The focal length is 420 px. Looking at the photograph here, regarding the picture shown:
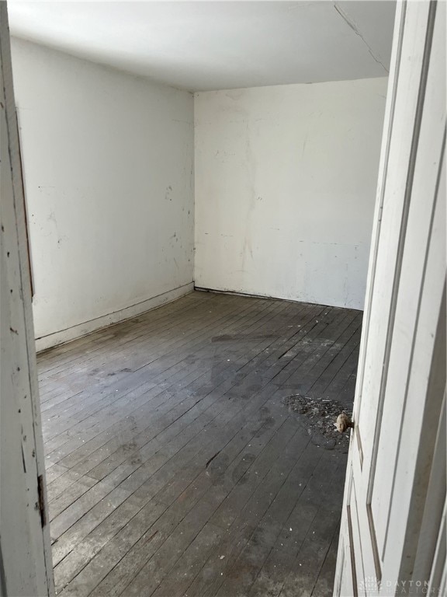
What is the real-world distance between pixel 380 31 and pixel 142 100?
2.71 metres

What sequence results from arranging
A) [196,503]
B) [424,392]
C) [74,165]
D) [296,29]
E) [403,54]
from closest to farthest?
[424,392] → [403,54] → [196,503] → [296,29] → [74,165]

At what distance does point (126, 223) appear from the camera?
16.1ft

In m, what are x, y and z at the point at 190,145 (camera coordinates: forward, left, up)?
(5.86, 0.46, 2.13)

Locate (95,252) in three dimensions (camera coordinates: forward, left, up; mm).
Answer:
(4527, 1383, 497)

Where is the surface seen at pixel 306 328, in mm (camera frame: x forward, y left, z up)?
(4812, -946, -342)

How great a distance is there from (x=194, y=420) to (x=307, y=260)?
10.9 ft

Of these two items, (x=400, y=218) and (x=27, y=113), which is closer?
(x=400, y=218)

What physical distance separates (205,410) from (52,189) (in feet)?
8.22

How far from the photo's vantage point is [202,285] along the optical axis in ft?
21.1

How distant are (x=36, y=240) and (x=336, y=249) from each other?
3556 millimetres

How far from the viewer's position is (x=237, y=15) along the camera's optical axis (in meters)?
2.91

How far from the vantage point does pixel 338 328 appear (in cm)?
483

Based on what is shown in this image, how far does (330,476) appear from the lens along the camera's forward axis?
240 cm

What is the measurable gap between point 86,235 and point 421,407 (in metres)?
4.23

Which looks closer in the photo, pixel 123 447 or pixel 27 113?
pixel 123 447

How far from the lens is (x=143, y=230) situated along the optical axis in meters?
5.20

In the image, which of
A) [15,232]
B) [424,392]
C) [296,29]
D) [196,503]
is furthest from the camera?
[296,29]

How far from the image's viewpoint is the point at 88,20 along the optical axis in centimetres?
304

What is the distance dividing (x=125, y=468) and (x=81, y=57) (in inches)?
146

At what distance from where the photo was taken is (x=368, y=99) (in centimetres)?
489

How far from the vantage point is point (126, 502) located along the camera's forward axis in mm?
2172
